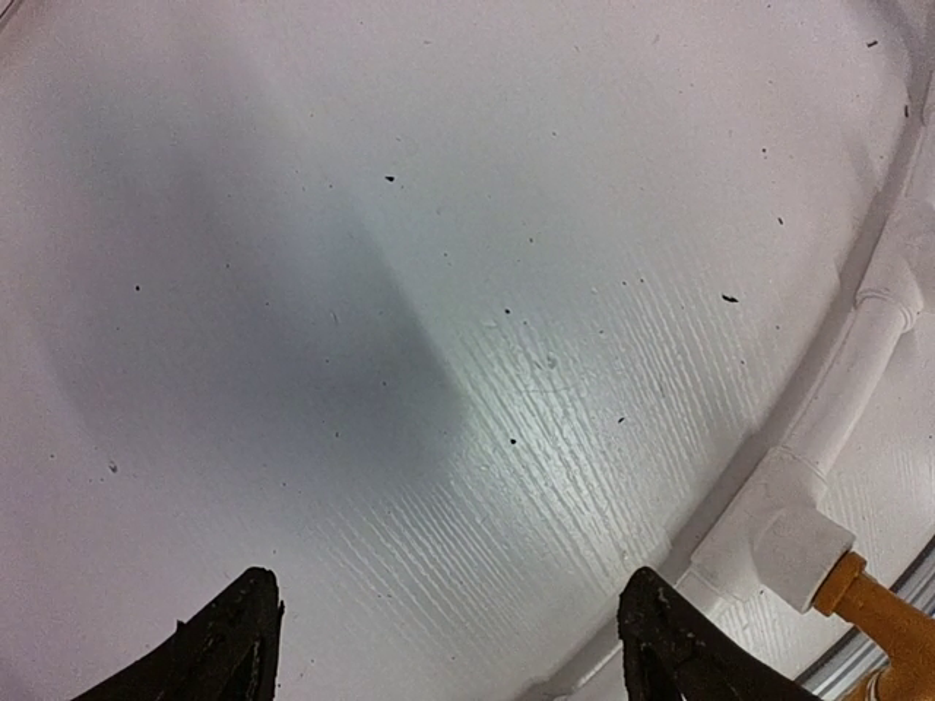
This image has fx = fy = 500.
**Question:** Calculate the end-effector-frame translation, excluding approach, that aligns the gripper with the yellow faucet.
Options: 0.148 m right, then 0.053 m down | 0.148 m right, then 0.053 m up | 0.148 m left, then 0.053 m up | 0.148 m left, then 0.053 m down
**Answer:** 0.148 m right, then 0.053 m down

**Question:** Can you tell how far the yellow faucet is from the camera?
Options: 0.061 m | 0.127 m
**Answer:** 0.127 m

